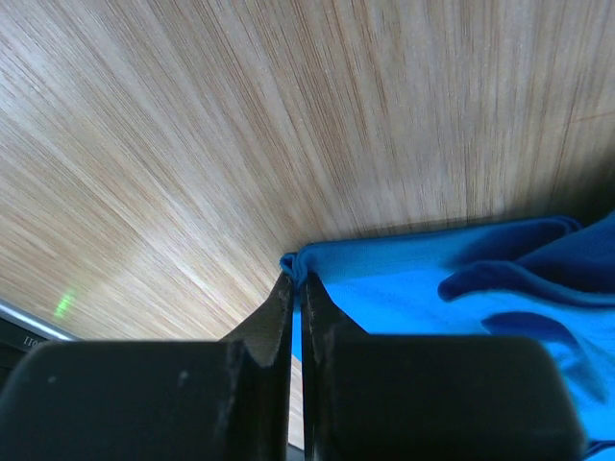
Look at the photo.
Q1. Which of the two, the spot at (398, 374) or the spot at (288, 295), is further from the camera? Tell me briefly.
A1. It would be the spot at (288, 295).

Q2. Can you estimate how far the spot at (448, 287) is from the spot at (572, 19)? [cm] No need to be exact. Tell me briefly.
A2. Roughly 8 cm.

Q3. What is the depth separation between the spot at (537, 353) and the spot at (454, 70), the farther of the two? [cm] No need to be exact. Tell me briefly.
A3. 5 cm more distance.

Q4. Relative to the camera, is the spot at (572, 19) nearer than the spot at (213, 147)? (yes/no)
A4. yes

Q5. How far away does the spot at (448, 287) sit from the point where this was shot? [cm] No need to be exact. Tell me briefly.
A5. 13 cm.

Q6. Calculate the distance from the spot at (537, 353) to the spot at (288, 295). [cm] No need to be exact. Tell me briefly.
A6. It's about 9 cm.

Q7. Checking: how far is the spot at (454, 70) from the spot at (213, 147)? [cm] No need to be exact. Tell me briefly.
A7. Close to 6 cm.

